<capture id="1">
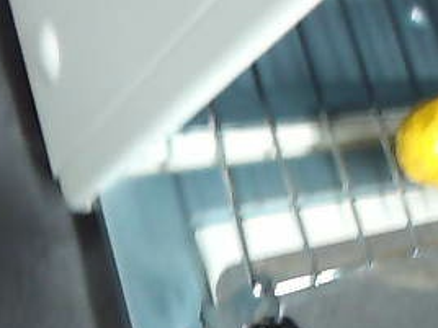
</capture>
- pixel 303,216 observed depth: 297 mm
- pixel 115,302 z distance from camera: 278 mm
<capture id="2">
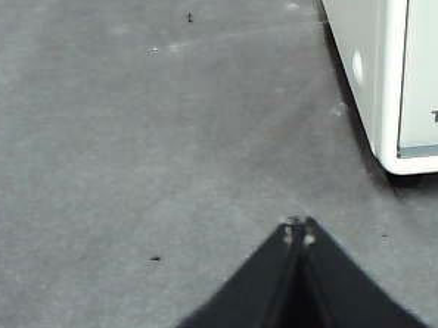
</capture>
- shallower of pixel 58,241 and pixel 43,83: Pixel 58,241
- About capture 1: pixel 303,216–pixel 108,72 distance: 126 mm
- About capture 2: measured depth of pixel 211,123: 371 mm
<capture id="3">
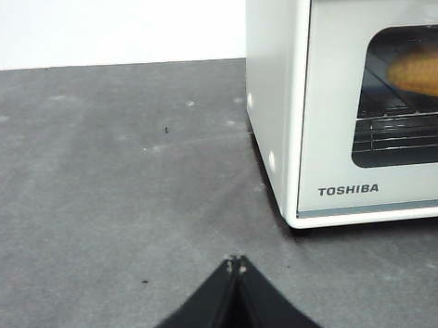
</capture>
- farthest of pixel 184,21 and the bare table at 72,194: Pixel 184,21
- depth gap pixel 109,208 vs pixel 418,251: 61 mm
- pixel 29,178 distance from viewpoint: 408 mm
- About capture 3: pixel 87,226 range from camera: 339 mm
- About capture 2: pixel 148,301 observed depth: 276 mm
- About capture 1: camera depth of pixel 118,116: 205 mm
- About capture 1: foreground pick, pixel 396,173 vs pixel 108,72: Pixel 108,72
